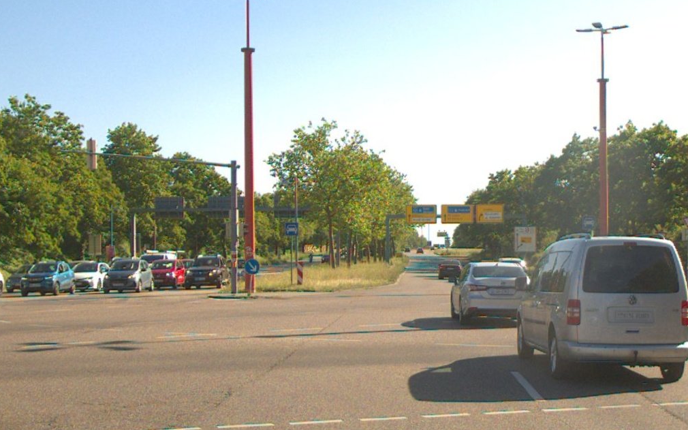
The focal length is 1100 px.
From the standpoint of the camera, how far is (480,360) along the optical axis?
16.8m

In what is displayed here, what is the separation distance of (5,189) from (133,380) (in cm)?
5927

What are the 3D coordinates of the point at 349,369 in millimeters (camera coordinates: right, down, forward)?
(72, 2068, 15495)

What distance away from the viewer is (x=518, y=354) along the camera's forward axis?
17773mm

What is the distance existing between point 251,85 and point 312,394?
36.7 meters

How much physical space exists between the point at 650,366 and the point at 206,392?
5.69 m

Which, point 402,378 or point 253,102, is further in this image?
point 253,102

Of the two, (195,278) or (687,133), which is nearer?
(195,278)

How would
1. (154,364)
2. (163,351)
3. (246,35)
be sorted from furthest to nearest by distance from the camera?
1. (246,35)
2. (163,351)
3. (154,364)

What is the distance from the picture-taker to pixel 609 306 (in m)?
13.5

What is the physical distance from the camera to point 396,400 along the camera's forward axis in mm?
12112

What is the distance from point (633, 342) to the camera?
43.5ft

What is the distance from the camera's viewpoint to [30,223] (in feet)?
254

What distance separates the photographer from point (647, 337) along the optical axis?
43.5 ft

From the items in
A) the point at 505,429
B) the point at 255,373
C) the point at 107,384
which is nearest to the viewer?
the point at 505,429

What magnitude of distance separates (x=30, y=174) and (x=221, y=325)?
56223mm

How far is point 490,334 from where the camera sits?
74.1 ft

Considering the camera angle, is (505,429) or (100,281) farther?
(100,281)

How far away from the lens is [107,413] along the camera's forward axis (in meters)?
11.3

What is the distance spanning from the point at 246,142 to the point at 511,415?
3809 centimetres

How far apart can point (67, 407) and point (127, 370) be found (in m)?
3.91

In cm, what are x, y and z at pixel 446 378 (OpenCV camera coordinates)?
(133, 203, 1420)

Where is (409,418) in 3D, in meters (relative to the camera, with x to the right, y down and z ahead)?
(0.65, 1.93, 10.84)
